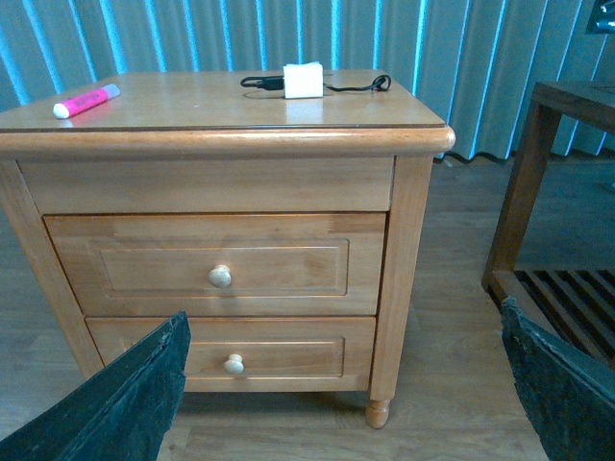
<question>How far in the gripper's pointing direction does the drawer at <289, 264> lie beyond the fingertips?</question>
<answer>approx. 28.4 cm</answer>
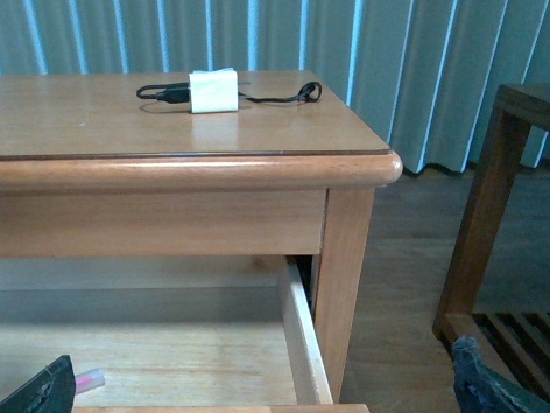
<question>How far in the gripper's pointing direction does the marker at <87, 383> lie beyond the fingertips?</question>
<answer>approx. 22.4 cm</answer>
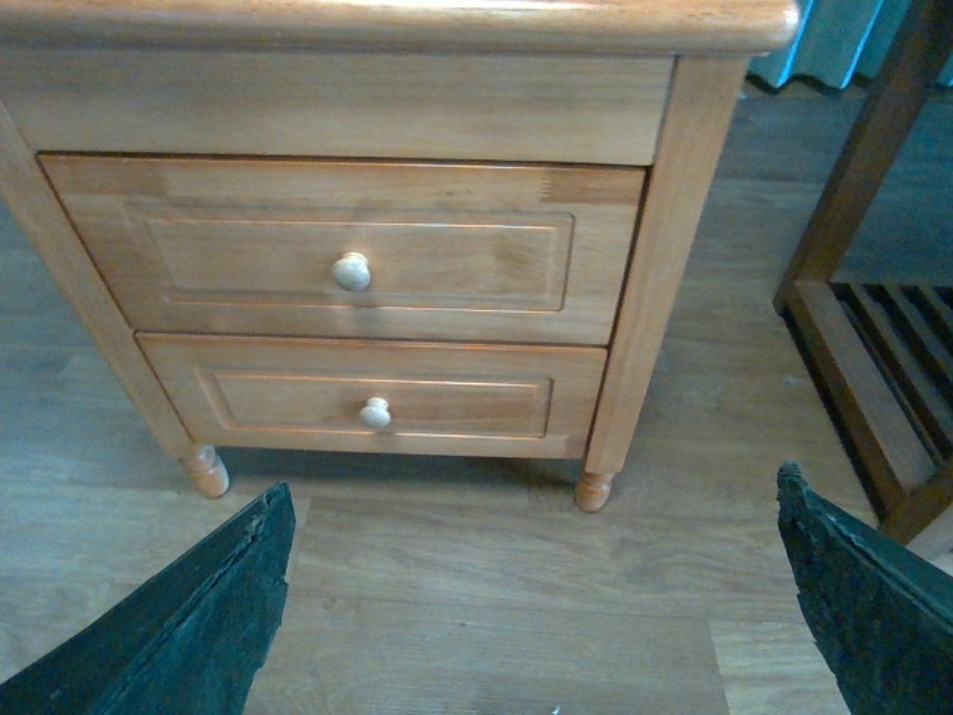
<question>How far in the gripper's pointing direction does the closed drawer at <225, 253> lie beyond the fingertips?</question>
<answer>approx. 30.8 cm</answer>
